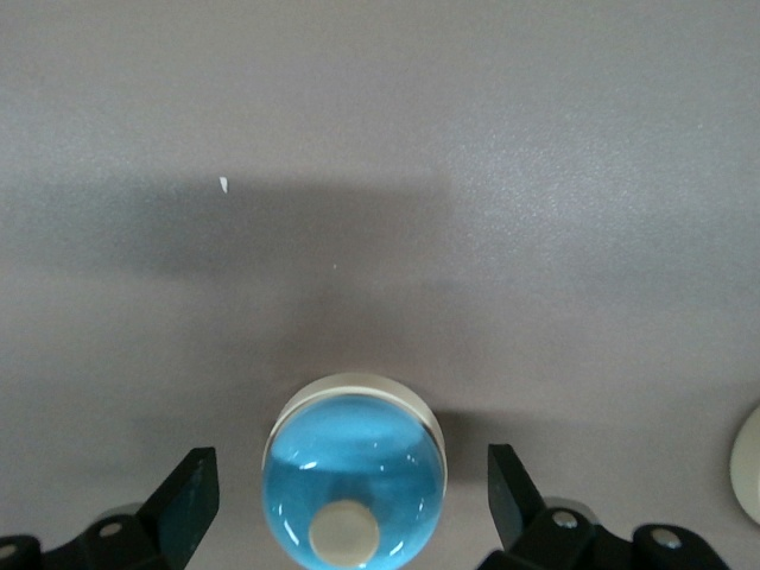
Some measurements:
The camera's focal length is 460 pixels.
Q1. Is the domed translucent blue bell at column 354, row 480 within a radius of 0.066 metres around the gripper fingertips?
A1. Yep.

